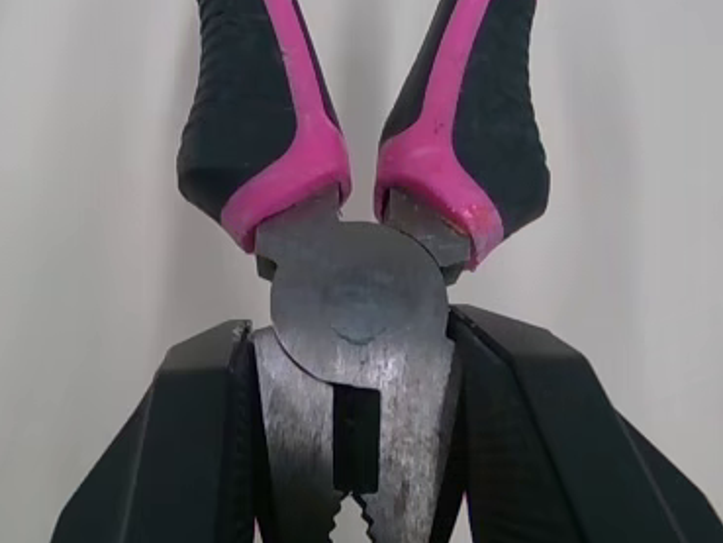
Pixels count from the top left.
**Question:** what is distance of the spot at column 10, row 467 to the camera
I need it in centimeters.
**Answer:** 15.1

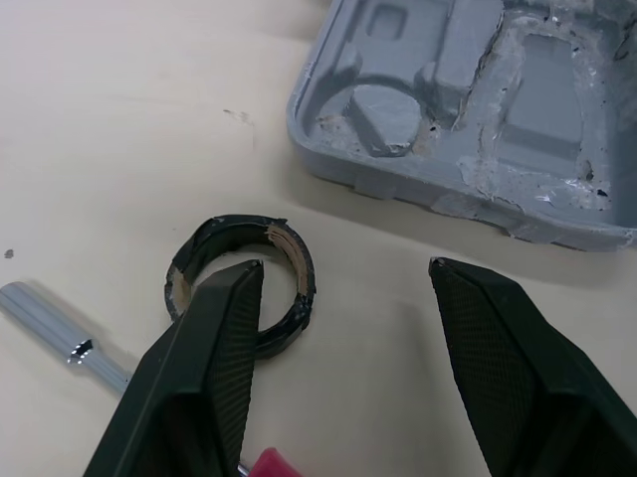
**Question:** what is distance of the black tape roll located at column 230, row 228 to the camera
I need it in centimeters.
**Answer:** 11.2

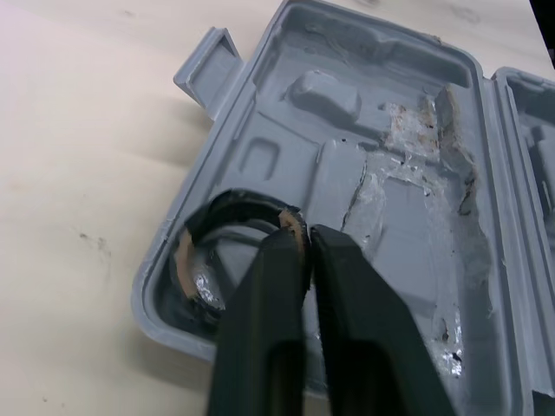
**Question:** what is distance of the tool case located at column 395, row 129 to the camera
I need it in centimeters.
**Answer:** 16.8

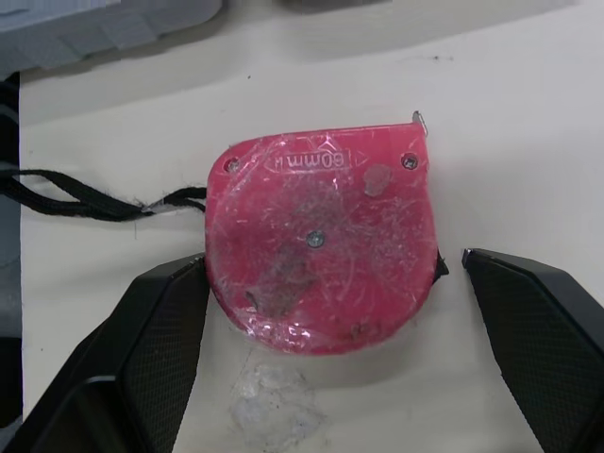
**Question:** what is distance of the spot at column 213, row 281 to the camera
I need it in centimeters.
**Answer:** 9.1

